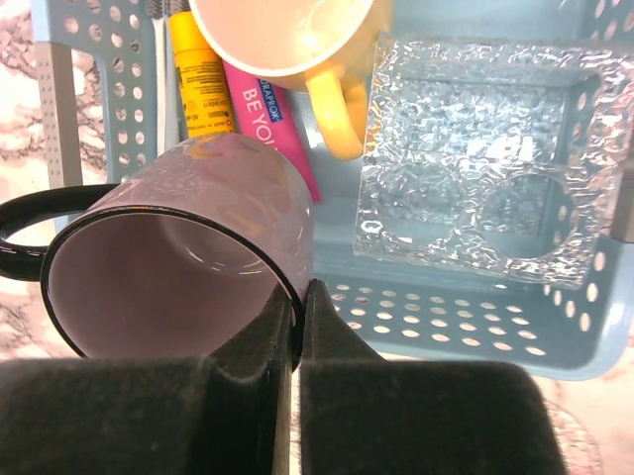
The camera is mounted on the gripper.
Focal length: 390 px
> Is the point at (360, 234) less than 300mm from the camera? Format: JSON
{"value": true}
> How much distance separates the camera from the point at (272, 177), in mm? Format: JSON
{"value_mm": 150}
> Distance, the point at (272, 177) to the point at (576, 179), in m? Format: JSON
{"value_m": 0.122}
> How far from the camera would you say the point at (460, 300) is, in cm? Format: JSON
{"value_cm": 23.9}
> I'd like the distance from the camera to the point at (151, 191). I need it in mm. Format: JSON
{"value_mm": 115}
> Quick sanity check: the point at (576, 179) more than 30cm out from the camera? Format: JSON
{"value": false}
